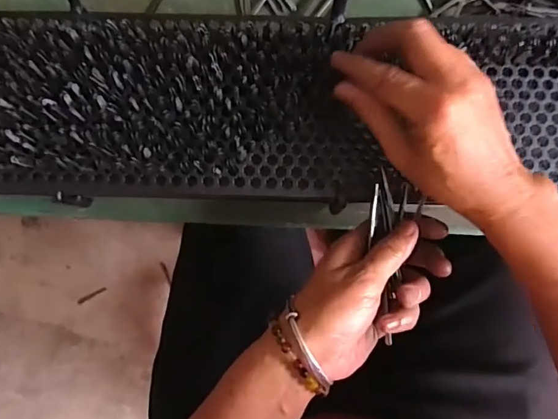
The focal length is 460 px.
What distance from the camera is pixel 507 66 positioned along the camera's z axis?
0.34 metres

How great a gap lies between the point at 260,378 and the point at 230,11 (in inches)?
12.60

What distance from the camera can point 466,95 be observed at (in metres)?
0.26

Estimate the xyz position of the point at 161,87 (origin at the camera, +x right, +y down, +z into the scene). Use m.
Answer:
(-0.087, -0.091, 0.330)

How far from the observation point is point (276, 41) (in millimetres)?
339

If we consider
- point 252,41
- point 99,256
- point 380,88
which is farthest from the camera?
point 99,256

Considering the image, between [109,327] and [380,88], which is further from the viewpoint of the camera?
[109,327]

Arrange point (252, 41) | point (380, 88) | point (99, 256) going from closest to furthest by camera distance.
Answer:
point (380, 88) < point (252, 41) < point (99, 256)

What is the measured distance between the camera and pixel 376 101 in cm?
27.8

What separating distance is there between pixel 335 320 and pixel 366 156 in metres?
0.12

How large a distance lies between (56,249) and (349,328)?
900mm

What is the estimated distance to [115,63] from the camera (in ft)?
1.08

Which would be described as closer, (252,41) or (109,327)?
(252,41)

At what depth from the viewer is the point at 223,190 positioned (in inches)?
13.34

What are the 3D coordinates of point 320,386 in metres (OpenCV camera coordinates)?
(0.025, 0.106, 0.288)

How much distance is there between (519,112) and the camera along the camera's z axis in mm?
339

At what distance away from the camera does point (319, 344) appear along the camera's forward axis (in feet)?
0.92

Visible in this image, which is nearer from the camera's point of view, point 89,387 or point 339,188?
point 339,188

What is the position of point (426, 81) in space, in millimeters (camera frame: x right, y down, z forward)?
(85, -74, 259)

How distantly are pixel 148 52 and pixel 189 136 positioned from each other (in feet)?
0.23

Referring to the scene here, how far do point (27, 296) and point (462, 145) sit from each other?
1.03m

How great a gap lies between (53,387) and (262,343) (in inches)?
35.58

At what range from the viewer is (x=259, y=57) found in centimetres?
32.6
